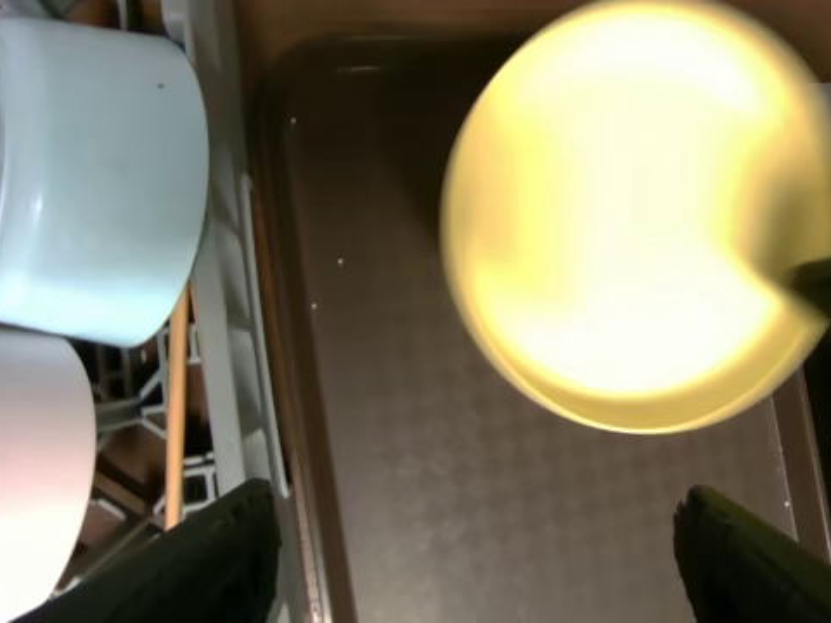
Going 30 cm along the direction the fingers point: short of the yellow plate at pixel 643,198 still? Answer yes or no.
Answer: No.
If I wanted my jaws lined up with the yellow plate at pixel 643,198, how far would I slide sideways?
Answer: Right: 7.6 cm.
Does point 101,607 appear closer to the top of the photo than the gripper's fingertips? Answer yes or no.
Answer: No.
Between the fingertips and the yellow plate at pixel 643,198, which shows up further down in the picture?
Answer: The fingertips.
